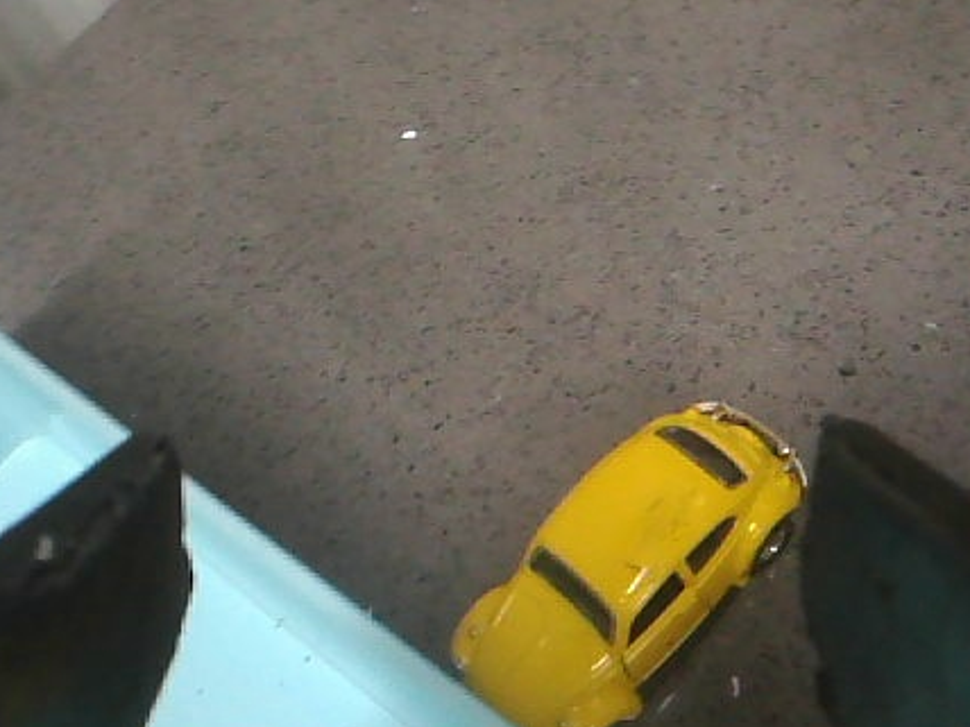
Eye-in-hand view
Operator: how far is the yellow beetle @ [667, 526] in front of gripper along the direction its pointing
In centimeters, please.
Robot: roughly 14.0 centimeters
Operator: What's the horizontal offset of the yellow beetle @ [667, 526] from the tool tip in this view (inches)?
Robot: right 1.9 inches
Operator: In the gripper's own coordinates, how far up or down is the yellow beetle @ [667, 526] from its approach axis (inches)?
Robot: down 3.7 inches
